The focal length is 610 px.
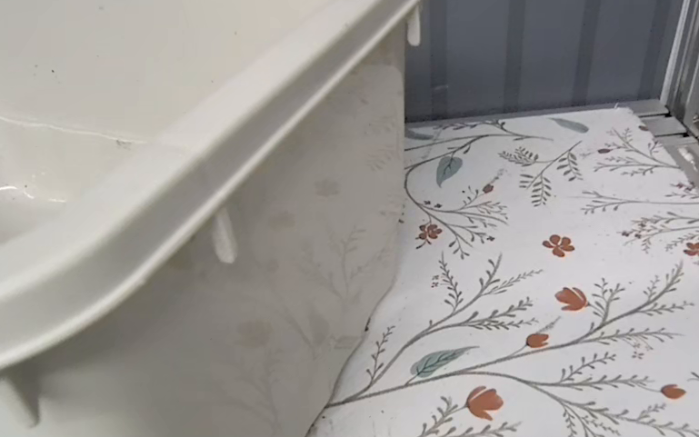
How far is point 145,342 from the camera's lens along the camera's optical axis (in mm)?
139

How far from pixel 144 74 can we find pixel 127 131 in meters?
0.034

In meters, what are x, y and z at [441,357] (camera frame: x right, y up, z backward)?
(0.042, -0.058, -0.267)

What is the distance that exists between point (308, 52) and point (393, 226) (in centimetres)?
12.5

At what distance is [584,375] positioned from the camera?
0.248 m

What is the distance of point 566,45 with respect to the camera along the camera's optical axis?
438mm

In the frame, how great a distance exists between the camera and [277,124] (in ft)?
0.507

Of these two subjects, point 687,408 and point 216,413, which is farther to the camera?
point 687,408

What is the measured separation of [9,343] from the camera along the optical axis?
0.360 feet

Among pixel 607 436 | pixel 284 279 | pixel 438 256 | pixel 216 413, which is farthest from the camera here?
pixel 438 256

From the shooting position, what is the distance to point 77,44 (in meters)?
0.309

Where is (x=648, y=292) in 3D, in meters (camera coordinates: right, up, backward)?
(0.150, -0.034, -0.282)

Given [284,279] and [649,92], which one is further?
[649,92]

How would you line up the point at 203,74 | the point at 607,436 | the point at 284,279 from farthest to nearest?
the point at 203,74
the point at 607,436
the point at 284,279

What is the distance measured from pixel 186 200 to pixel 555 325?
0.197 m

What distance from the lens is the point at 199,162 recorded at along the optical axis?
0.133 metres

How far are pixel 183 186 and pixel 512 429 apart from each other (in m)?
0.163

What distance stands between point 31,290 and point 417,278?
21.9cm

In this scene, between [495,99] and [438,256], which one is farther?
[495,99]

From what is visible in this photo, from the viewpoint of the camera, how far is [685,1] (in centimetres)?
42.1

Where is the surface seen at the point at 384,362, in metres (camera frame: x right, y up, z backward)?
(0.017, -0.060, -0.270)

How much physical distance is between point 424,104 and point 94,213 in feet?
1.190

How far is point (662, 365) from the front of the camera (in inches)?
9.65
